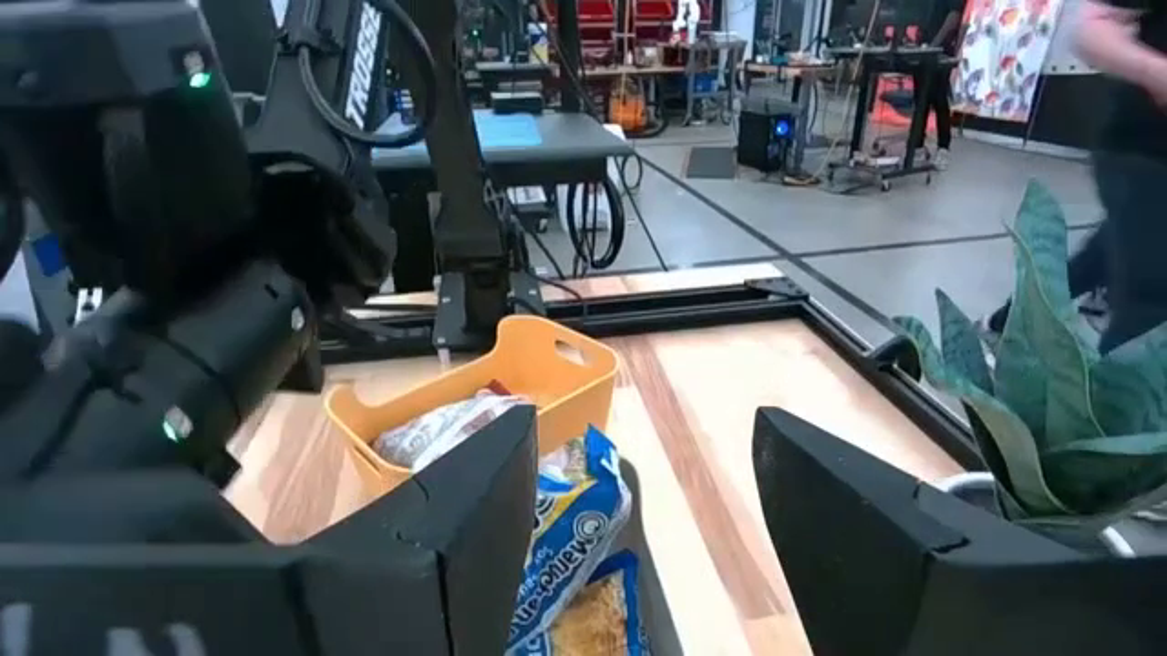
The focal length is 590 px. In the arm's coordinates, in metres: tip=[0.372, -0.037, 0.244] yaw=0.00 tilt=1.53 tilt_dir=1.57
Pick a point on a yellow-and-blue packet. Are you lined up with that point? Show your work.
Yellow-and-blue packet: at (575, 529)
Going straight down, the gripper lands: below the image
Gap right in the image ≈ -0.021 m
Gap up in the image ≈ 0.118 m
Image right, in the arm's axes = (cos(yaw), sin(yaw)) = (cos(0.00), sin(0.00)) = (1.000, 0.000)
Image up, in the arm's axes = (-sin(yaw), cos(yaw)) = (0.000, 1.000)
Move = gap right × image right + gap up × image up = -0.021 × (1.000, 0.000) + 0.118 × (0.000, 1.000) = (-0.021, 0.118) m
New position = tip + move = (0.372, -0.037) + (-0.021, 0.118) = (0.351, 0.081) m
Distance to move = √((-0.021)² + 0.118²) = 0.120 m
Lined up (within 0.02 m)? 0.120 ≥ 0.02, so no
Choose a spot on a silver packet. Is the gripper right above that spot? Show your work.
Silver packet: at (447, 423)
Going straight down, the gripper lands: below the image
Gap right in the image ≈ -0.128 m
Gap up in the image ≈ 0.309 m
Image right, in the arm's axes = (cos(yaw), sin(yaw)) = (cos(0.00), sin(0.00)) = (1.000, 0.000)
Image up, in the arm's axes = (-sin(yaw), cos(yaw)) = (0.000, 1.000)
Move = gap right × image right + gap up × image up = -0.128 × (1.000, 0.000) + 0.309 × (0.000, 1.000) = (-0.128, 0.309) m
New position = tip + move = (0.372, -0.037) + (-0.128, 0.309) = (0.244, 0.272) m
Distance to move = √((-0.128)² + 0.309²) = 0.334 m
Lined up (within 0.02 m)? 0.334 ≥ 0.02, so no
